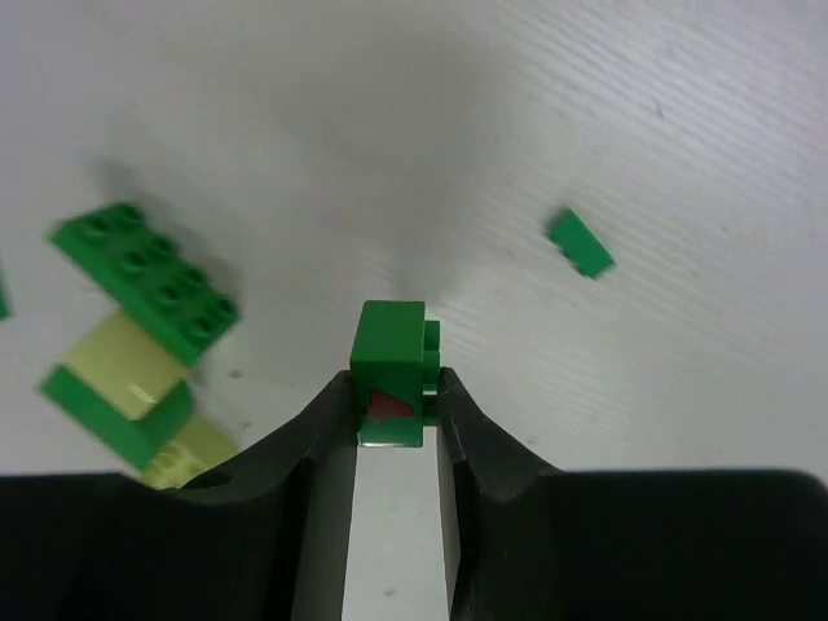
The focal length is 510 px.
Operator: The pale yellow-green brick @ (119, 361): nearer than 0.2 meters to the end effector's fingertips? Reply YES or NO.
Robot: YES.
